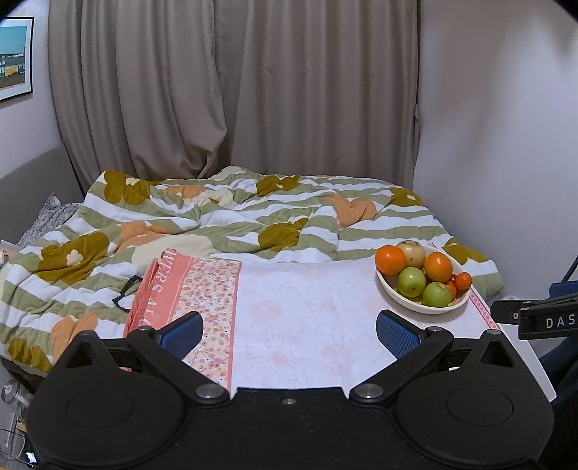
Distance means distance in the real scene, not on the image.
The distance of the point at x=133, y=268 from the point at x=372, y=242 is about 0.832 m.
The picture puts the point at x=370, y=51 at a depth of 1.140 m.
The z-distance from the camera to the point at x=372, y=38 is 1.089 m.
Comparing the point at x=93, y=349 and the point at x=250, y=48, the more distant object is the point at x=250, y=48.
